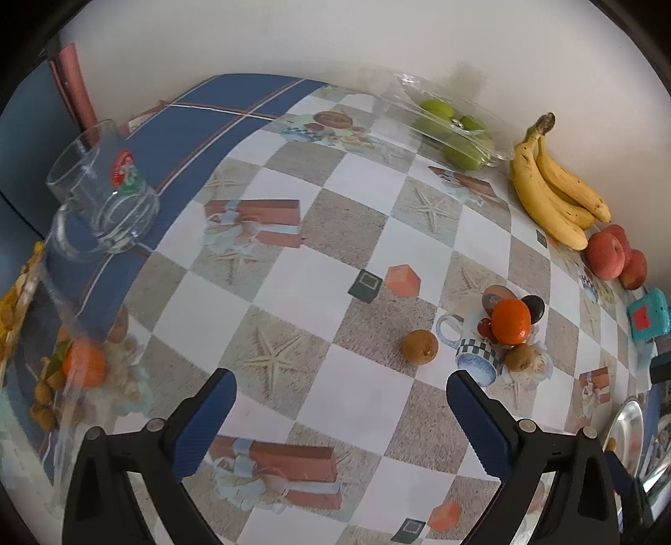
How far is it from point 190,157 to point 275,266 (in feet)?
0.65

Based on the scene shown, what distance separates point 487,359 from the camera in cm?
18.9

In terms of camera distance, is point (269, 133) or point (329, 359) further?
point (269, 133)

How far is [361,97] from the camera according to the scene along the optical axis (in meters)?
0.31

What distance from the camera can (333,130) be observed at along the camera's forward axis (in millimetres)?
269

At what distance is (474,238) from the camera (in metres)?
0.23

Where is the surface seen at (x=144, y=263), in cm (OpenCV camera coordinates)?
(-18.1, -3.0, 18.7)

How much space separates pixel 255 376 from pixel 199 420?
3.84 inches

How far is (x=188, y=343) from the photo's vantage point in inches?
6.66

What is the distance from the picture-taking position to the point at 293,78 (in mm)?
334

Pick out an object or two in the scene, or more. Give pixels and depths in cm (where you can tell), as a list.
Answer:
- glass mug [103, 189]
- dark plum [534, 308]: 18.7 cm

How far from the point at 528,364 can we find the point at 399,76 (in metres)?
0.39

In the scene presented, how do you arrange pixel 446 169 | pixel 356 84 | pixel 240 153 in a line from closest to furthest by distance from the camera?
pixel 240 153 < pixel 446 169 < pixel 356 84

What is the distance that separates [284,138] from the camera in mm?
249

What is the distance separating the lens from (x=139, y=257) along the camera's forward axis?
0.617 ft

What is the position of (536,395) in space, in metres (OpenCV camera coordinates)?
(0.187, 0.096, 0.180)

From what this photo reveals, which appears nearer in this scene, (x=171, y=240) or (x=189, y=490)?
(x=189, y=490)

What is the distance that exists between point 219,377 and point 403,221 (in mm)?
197
